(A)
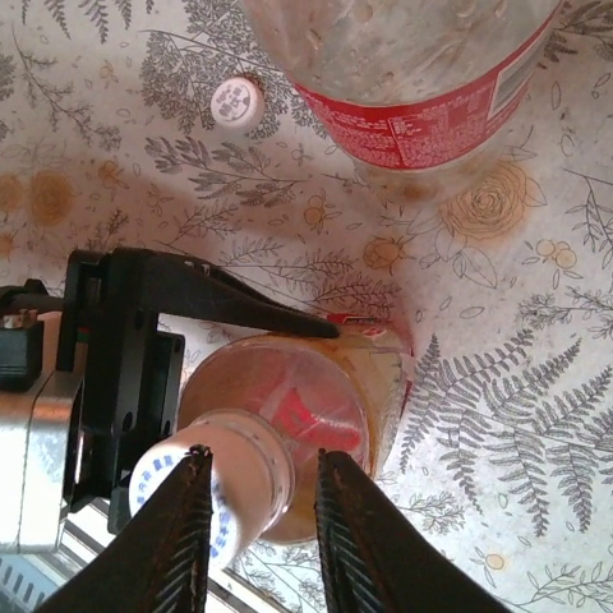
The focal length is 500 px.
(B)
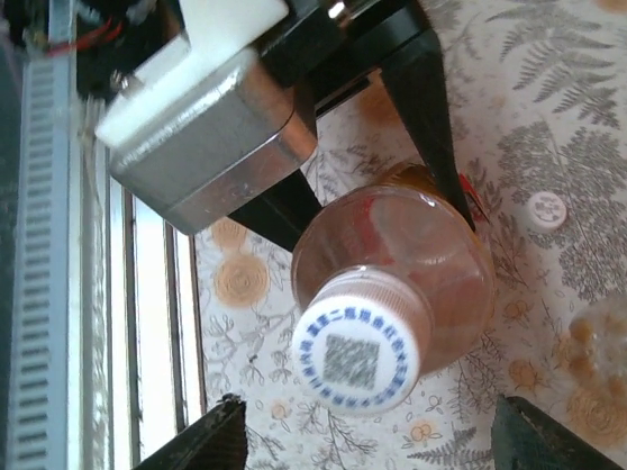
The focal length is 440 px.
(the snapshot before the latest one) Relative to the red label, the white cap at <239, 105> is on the left in the image.
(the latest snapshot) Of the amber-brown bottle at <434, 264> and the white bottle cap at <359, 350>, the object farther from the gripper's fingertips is the amber-brown bottle.
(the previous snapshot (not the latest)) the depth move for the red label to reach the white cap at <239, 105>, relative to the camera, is farther
